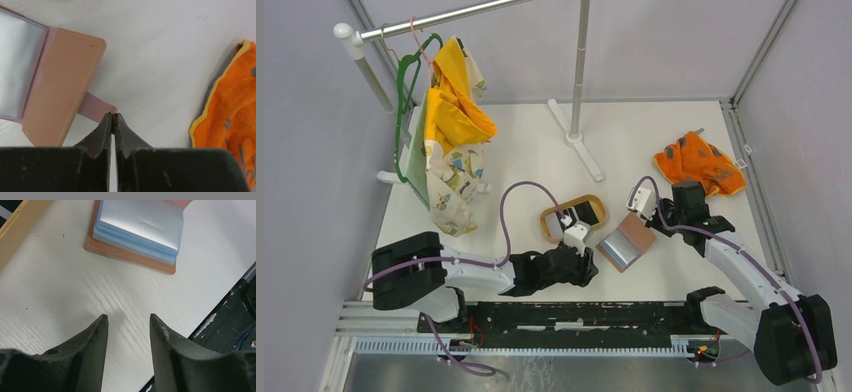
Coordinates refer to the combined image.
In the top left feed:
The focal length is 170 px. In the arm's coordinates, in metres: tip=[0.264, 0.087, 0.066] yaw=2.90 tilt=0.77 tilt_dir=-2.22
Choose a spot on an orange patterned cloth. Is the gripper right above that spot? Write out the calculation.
Orange patterned cloth: at (250, 108)
Going straight down, the gripper lands at: (102, 107)
Offset right in the picture ~ 0.234 m
Offset up in the picture ~ -0.023 m
Picture right, in the arm's axes = (cos(yaw), sin(yaw)) = (cos(2.90), sin(2.90)) = (-0.971, 0.239)
Picture up, in the arm's axes = (-sin(yaw), cos(yaw)) = (-0.239, -0.971)
Move = offset right * picture right + offset up * picture up = 0.234 * (-0.971, 0.239) + (-0.023) * (-0.239, -0.971) = (-0.222, 0.078) m
Goal = tip + move = (0.264, 0.087) + (-0.222, 0.078) = (0.042, 0.165) m
Distance to move = sqrt((-0.222)**2 + 0.078**2) = 0.235 m
Lined up (within 0.02 m)? 0.235 >= 0.02, so no
